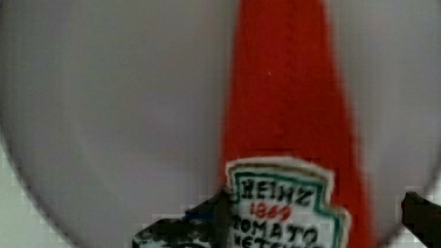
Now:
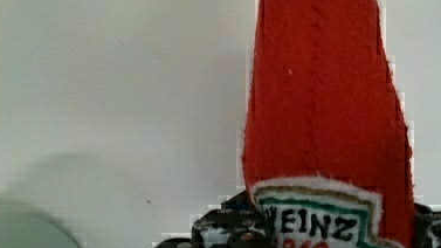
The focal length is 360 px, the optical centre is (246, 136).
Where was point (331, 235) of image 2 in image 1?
moved
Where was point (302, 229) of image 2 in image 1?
moved
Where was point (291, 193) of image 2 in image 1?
moved
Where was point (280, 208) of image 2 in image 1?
moved
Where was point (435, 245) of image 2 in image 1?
on the gripper
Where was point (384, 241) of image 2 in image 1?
moved
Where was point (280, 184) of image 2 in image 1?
moved
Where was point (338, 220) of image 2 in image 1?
moved
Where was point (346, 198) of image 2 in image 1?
moved
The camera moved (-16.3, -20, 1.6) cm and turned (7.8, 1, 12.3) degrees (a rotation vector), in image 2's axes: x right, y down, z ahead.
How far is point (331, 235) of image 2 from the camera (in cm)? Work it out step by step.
Match in image 1: it moved, so can't triangulate
Depth ≈ 12.1 cm
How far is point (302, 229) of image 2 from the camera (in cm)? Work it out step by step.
Match in image 1: it moved, so can't triangulate
Depth ≈ 12.2 cm
